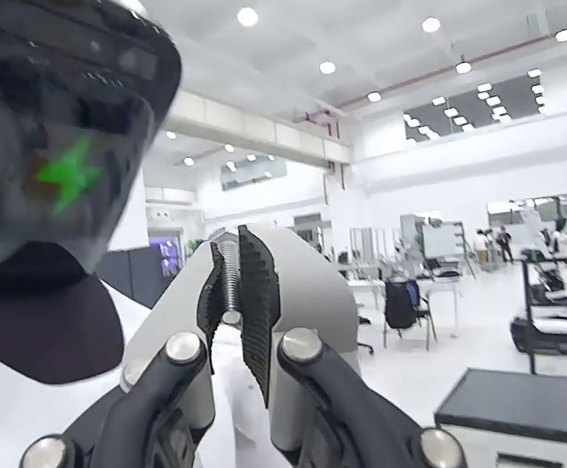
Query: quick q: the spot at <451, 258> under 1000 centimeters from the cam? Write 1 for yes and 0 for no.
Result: 1
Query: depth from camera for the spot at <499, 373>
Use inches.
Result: approximately 42.4 inches
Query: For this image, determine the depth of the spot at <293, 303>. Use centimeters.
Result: approximately 9.9 centimeters
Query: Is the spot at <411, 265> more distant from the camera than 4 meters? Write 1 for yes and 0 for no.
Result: 1
